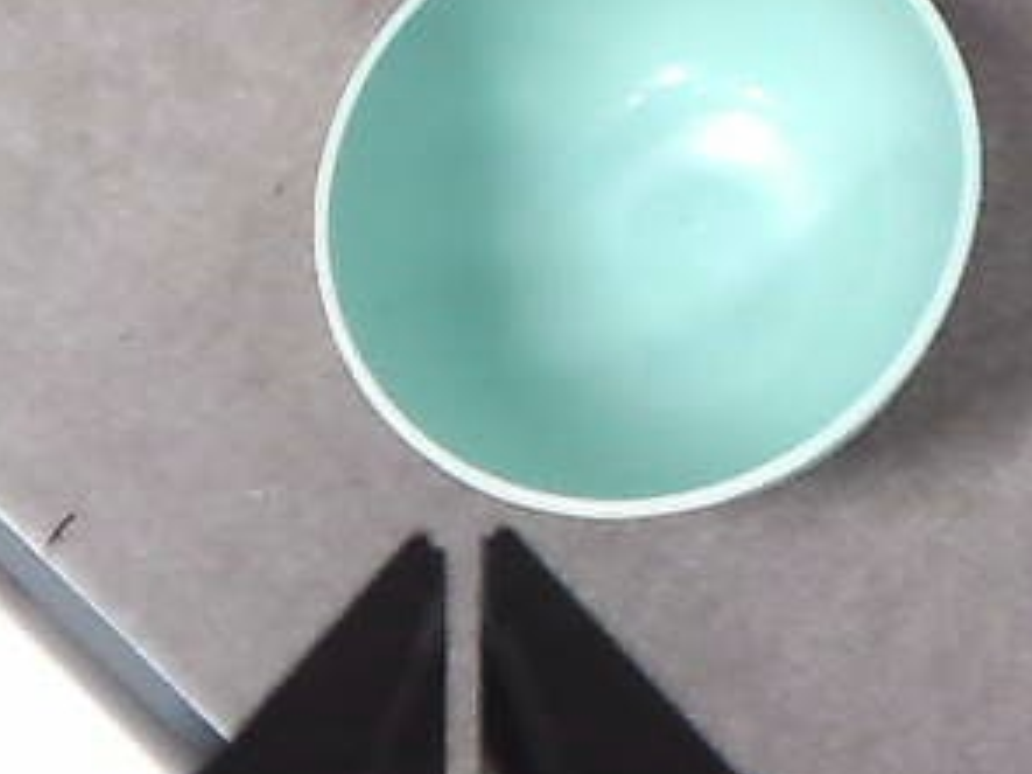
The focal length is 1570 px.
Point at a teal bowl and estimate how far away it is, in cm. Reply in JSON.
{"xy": [648, 194], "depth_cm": 33.3}
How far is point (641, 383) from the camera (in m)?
0.317
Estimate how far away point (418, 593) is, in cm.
10.9
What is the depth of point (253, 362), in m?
0.356
